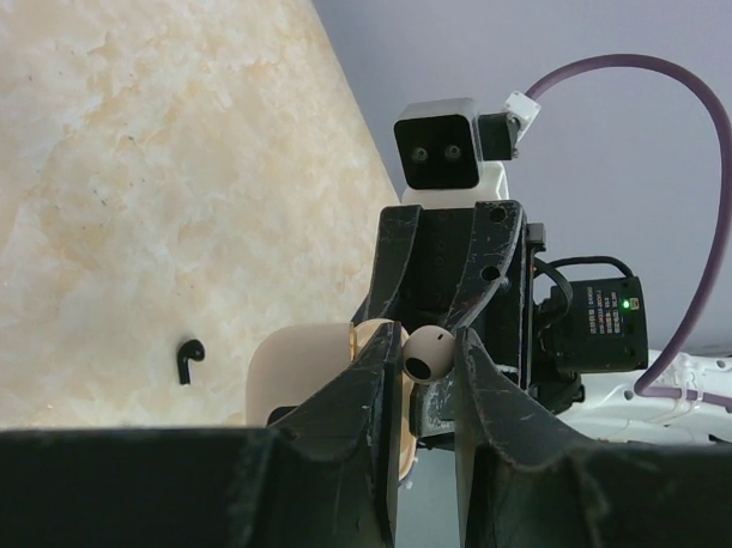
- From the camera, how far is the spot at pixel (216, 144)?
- 43 cm
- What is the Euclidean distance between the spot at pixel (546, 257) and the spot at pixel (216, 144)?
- 48 cm
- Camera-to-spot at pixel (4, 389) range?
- 29 cm
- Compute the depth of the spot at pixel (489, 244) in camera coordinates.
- 23 cm
